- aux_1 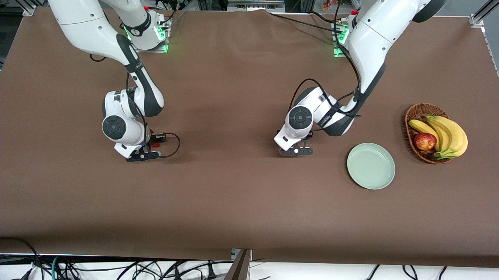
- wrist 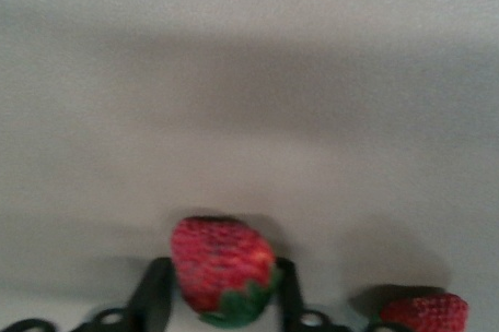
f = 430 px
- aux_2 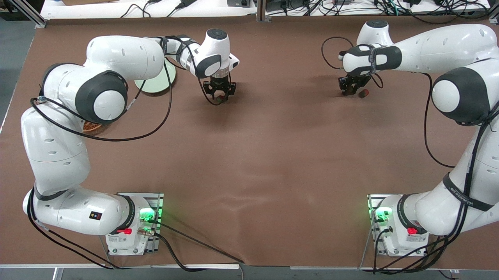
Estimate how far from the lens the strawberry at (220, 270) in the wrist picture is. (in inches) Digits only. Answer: 5.1
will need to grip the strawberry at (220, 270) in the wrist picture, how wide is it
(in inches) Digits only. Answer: 1.3
